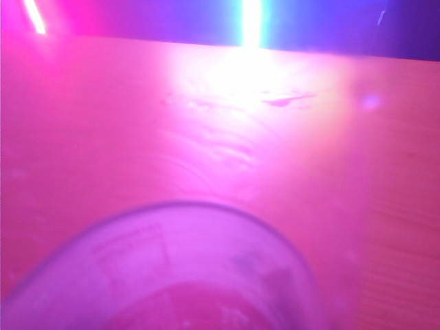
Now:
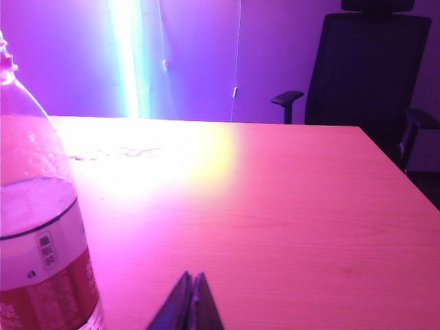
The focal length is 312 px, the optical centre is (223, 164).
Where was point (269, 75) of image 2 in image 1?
out of view
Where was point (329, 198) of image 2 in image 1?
out of view
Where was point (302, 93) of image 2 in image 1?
out of view
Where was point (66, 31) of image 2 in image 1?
out of view
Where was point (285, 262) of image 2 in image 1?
out of view
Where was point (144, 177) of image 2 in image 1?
[299, 141]
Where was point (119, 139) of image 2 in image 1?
[256, 78]
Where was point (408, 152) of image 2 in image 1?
out of view
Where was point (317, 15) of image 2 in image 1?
out of view
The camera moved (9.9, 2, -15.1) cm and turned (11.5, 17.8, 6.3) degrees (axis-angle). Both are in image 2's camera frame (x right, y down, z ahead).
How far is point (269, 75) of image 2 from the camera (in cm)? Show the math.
Same point in image 1: out of view, so can't triangulate
Estimated depth ≈ 179.3 cm
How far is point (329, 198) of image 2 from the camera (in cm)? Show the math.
Same point in image 1: out of view, so can't triangulate
Estimated depth ≈ 44.3 cm
